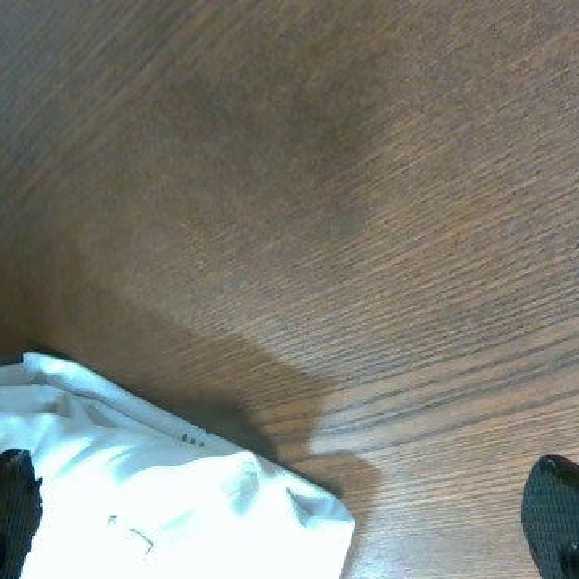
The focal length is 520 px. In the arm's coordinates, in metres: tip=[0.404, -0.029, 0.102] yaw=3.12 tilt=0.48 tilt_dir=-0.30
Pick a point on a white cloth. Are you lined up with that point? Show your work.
White cloth: at (169, 505)
Where the gripper would land: (419, 303)
Gap right in the picture ≈ -0.086 m
Gap up in the picture ≈ -0.091 m
Picture right, in the arm's axes = (cos(yaw), sin(yaw)) = (cos(3.12), sin(3.12)) = (-1.000, 0.022)
Picture up, in the arm's axes = (-sin(yaw), cos(yaw)) = (-0.022, -1.000)
Move = gap right * picture right + gap up * picture up = -0.086 * (-1.000, 0.022) + (-0.091) * (-0.022, -1.000) = (0.088, 0.089) m
Goal = tip + move = (0.404, -0.029) + (0.088, 0.089) = (0.492, 0.060) m
Distance to move = sqrt(0.088^2 + 0.089^2) = 0.125 m
Lined up (within 0.02 m)? 0.125 >= 0.02, so no
